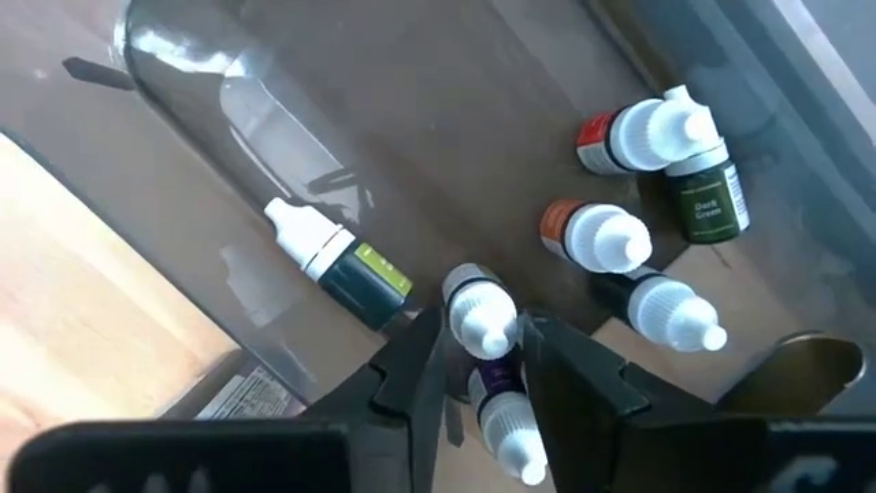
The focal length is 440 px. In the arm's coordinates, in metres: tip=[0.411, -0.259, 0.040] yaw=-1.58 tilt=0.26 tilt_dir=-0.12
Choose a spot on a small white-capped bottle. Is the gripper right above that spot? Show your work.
Small white-capped bottle: pixel (482, 308)
Going straight down, the gripper lands at: (487, 323)
Gap right in the picture ~ -0.002 m
Gap up in the picture ~ 0.005 m
Picture right, in the arm's axes = (cos(yaw), sin(yaw)) = (cos(-1.58), sin(-1.58)) = (-0.009, -1.000)
Picture up, in the arm's axes = (-sin(yaw), cos(yaw)) = (1.000, -0.009)
Move = gap right * picture right + gap up * picture up = -0.002 * (-0.009, -1.000) + 0.005 * (1.000, -0.009) = (0.005, 0.002) m
Target = tip + move = (0.411, -0.259) + (0.005, 0.002) = (0.416, -0.257) m
Length of the move = sqrt(0.005**2 + 0.002**2) = 0.005 m
Lined up (within 0.02 m)? 0.005 < 0.02, so yes
